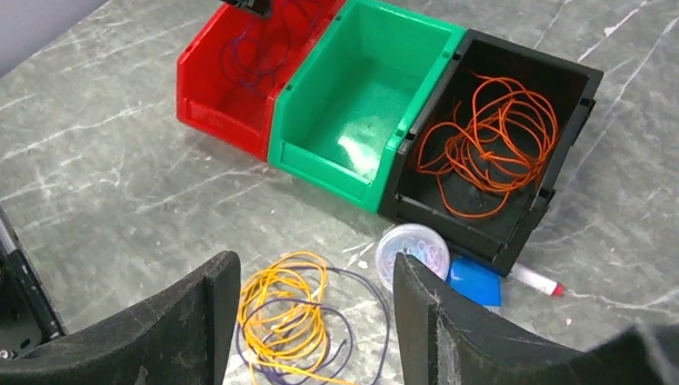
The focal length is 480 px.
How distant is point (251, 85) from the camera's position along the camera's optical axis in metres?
0.549

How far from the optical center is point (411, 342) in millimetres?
111

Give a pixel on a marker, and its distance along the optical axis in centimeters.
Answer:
(538, 283), 40.2 centimeters

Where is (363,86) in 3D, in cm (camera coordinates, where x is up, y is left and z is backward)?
(11.4, -2.6, -52.1)

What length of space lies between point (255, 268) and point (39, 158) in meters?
0.308

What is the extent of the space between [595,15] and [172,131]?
0.476 m

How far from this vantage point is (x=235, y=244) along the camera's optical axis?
0.470 m

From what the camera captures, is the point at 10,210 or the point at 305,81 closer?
the point at 305,81

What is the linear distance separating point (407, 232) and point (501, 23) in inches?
11.23

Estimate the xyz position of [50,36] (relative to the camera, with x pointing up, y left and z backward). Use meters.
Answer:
(0.214, 0.397, -0.657)

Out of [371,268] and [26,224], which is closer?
[371,268]

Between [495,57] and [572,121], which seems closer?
[572,121]

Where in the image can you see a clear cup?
[410, 246]

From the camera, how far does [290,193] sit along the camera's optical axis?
48.4cm

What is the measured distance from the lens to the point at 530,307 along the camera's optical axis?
0.403 m

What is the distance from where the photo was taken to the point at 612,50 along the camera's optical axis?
19.53 inches

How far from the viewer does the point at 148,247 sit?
0.483m

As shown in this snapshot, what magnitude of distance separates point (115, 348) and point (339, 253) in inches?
14.98

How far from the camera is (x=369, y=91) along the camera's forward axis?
518 millimetres

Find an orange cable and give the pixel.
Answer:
(488,145)
